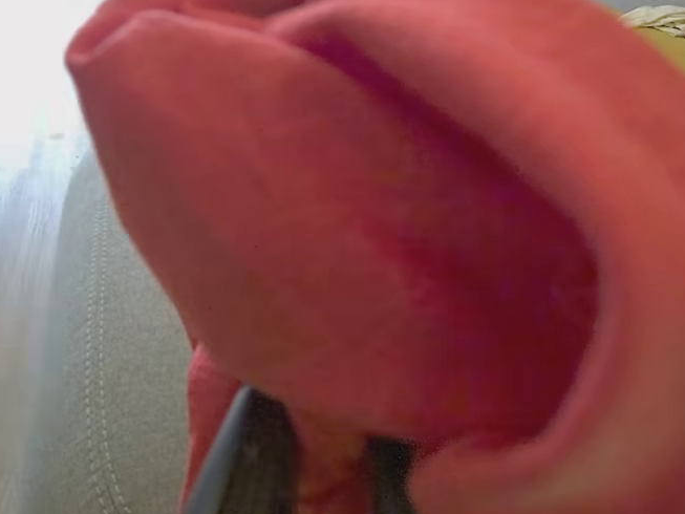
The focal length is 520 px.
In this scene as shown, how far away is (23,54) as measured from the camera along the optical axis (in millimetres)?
1408

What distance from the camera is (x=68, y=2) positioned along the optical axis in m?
1.915

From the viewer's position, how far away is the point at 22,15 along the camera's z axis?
1648 mm

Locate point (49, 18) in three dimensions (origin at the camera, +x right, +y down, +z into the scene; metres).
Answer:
(-1.020, -0.828, 1.709)

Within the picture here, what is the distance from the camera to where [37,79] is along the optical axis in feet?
4.290

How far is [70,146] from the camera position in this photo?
111.0 centimetres

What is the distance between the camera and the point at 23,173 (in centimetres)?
97.3

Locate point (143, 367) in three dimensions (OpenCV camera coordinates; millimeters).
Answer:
(-116, 64, 306)

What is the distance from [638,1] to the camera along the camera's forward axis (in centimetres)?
138.7

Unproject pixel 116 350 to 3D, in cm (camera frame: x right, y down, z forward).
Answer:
(-13.6, 5.7, 31.6)

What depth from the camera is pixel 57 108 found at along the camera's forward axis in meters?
1.225

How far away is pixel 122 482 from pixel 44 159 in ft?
3.185

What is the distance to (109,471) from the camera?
26.6cm
